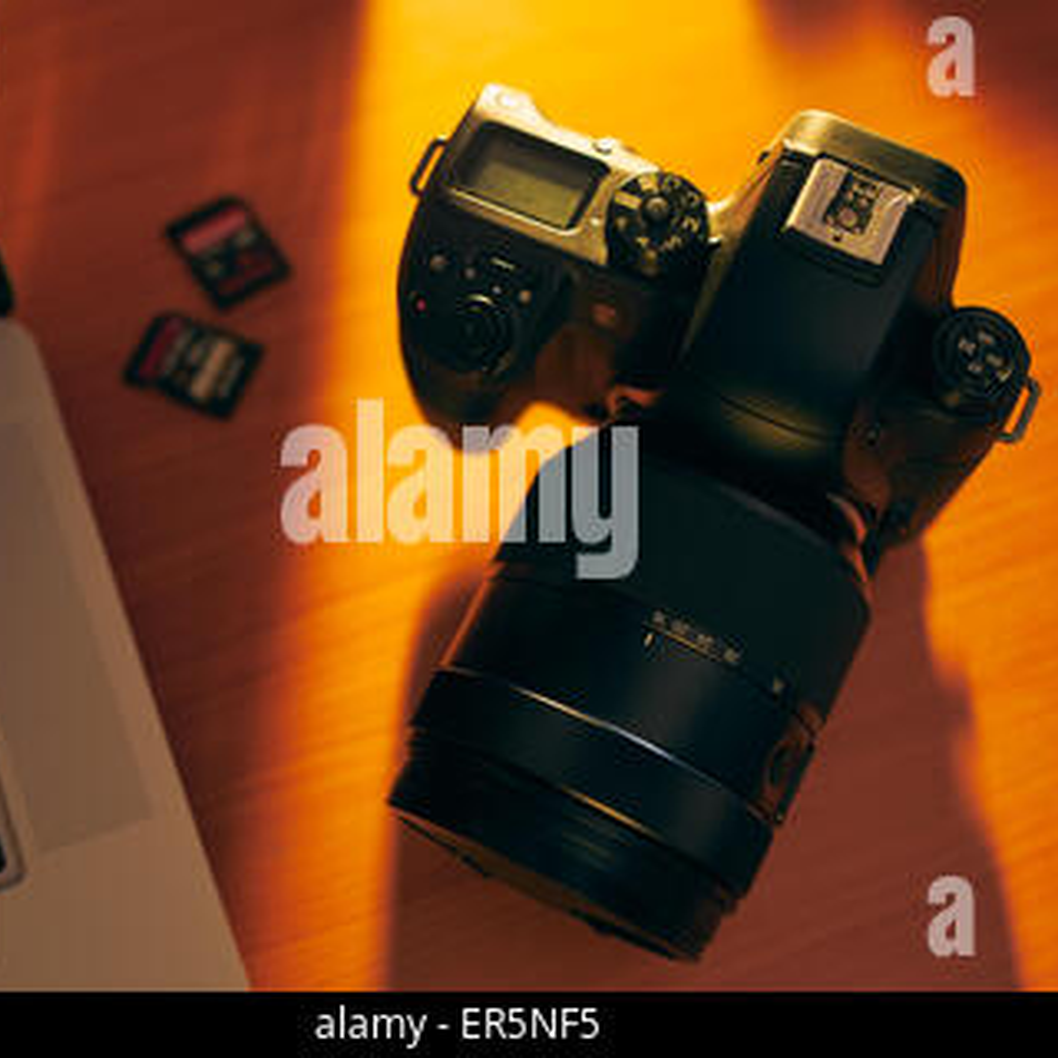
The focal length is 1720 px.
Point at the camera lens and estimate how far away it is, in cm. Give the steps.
Pixel: (636, 705)
Edges: (510, 877), (775, 507)
Apparent size = sqrt((775 - 510)^2 + (877 - 507)^2) = 455 px
Physical size ≈ 9.6 cm
Depth = focal length * physical size / apparent size = 1720 * 9.6 / 455 = 36.3 cm
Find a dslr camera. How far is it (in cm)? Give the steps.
Pixel: (735, 484)
Edges: (596, 927), (801, 114)
Apparent size = sqrt((801 - 596)^2 + (927 - 114)^2) = 838 px
Physical size ≈ 17.9 cm
Depth = focal length * physical size / apparent size = 1720 * 17.9 / 838 = 36.7 cm
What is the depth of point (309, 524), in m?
0.42
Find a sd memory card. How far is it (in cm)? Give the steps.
Pixel: (193, 362)
Edges: (137, 348), (249, 375)
Apparent size = sqrt((249 - 137)^2 + (375 - 348)^2) = 115 px
Physical size ≈ 2.9 cm
Depth = focal length * physical size / apparent size = 1720 * 2.9 / 115 = 43.4 cm
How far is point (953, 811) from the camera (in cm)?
40.6
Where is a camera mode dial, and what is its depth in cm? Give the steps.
Pixel: (659, 226)
Edges: (633, 176), (682, 279)
Apparent size = sqrt((682 - 633)^2 + (279 - 176)^2) = 114 px
Physical size ≈ 2.4 cm
Depth = focal length * physical size / apparent size = 1720 * 2.4 / 114 = 36.2 cm
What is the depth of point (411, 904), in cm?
40.5
